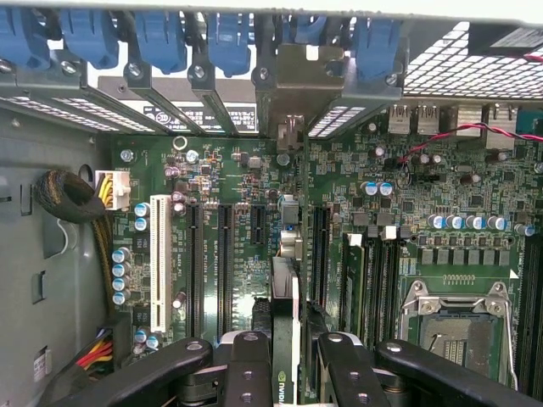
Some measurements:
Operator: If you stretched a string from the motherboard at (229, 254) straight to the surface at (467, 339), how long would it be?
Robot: 17.2 centimetres
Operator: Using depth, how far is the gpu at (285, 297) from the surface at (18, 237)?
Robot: 11.9 centimetres
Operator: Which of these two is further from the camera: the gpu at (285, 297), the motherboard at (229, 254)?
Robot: the motherboard
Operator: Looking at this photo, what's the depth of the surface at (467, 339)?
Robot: 22.6 centimetres
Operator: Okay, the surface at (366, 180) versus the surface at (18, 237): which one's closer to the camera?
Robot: the surface at (18, 237)
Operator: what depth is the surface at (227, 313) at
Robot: 22.1 centimetres
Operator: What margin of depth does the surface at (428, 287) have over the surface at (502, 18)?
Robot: 15.7 centimetres
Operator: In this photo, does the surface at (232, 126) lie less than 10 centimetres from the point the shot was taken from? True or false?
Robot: false
